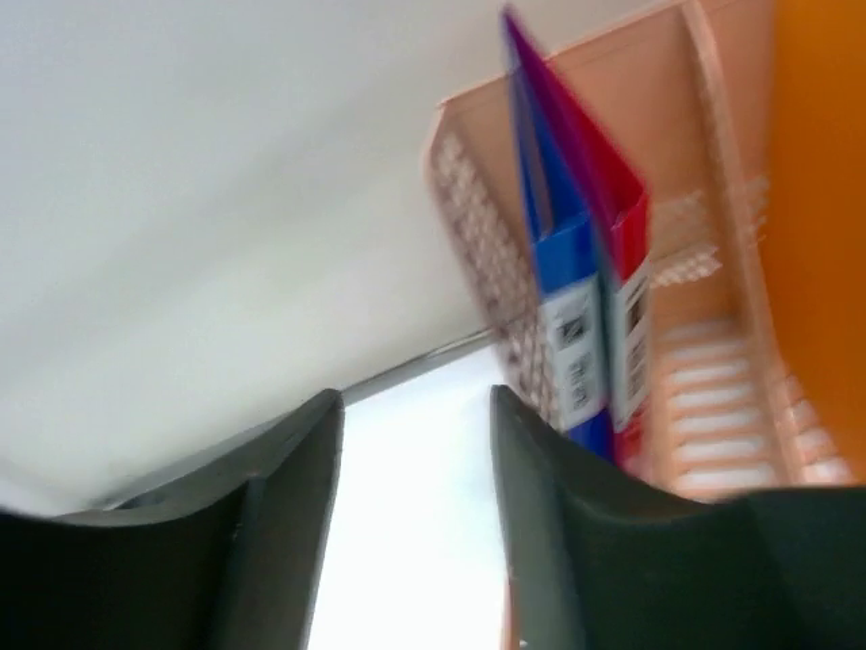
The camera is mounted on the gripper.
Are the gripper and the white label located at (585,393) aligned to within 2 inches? No.
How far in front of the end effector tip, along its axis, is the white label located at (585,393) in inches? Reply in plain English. Approx. 1.2 inches.
